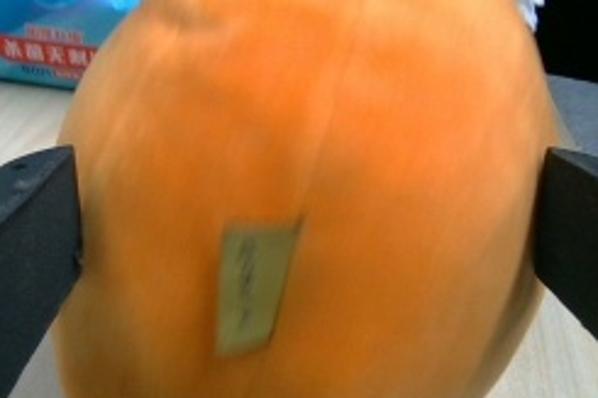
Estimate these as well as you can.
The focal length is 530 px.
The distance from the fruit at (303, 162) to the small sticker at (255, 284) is 2.0 cm.
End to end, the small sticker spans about 1.9 cm.
